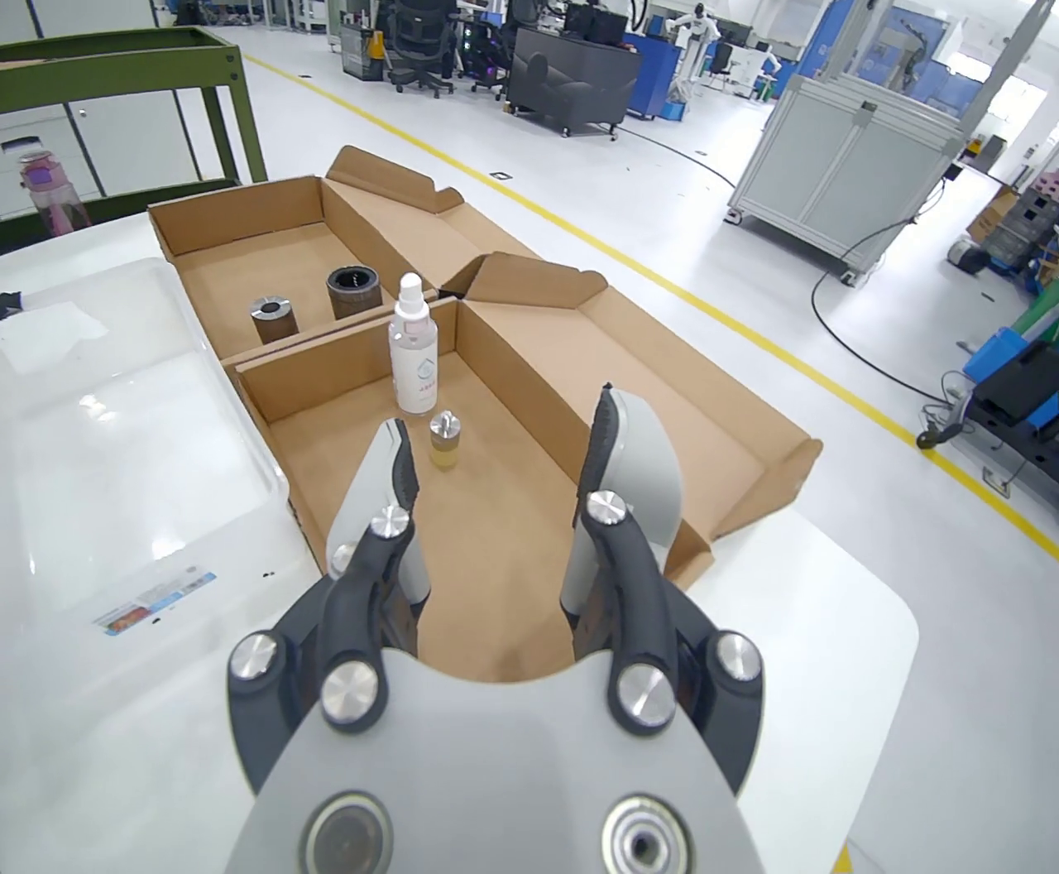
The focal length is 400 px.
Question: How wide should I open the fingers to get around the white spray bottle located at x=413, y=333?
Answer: 3.8 cm

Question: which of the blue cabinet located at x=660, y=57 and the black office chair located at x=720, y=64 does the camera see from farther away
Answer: The black office chair

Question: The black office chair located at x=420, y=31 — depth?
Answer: 359.4 cm

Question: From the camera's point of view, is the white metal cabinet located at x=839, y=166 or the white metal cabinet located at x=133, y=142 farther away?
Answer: The white metal cabinet located at x=839, y=166

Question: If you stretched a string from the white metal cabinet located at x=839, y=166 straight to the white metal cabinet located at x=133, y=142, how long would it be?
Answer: 351.3 cm

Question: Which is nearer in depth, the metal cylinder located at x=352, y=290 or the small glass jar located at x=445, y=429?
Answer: The small glass jar

